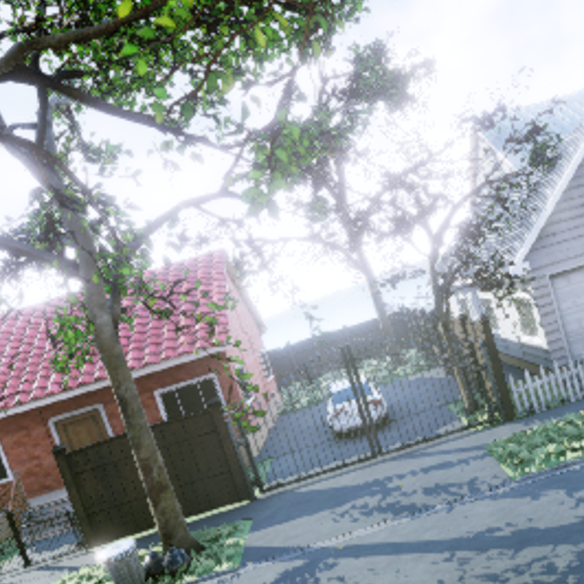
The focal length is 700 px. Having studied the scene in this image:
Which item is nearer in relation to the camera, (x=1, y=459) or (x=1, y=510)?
(x=1, y=510)

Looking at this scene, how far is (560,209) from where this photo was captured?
18208mm

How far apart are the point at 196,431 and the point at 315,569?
20.8 feet

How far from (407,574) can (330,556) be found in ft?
7.01

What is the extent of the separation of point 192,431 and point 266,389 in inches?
468

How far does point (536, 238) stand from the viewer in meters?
18.2

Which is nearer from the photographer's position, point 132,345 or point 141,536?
point 141,536

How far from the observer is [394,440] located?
59.4 ft

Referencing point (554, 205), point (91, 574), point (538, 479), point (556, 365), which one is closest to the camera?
point (538, 479)

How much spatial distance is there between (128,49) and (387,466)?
497 inches

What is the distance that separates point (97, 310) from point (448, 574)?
8.75m

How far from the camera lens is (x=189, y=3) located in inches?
213

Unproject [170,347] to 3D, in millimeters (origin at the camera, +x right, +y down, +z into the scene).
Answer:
(-3619, 1879, 22401)

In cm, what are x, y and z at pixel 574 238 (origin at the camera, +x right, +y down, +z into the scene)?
(757, -138, 1818)

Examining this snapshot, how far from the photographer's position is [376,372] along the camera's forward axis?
109ft

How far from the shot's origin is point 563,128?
1097 inches

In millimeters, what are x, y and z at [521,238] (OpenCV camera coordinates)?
(6343, -1405, 18874)

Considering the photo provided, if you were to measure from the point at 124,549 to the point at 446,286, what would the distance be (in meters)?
9.97

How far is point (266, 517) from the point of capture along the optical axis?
15083 mm

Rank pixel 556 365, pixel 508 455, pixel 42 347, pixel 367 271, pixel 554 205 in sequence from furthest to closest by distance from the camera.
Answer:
pixel 367 271 > pixel 42 347 > pixel 554 205 > pixel 556 365 > pixel 508 455

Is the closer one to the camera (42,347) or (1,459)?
(1,459)

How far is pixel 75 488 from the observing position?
17.1 meters

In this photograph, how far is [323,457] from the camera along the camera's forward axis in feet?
61.2
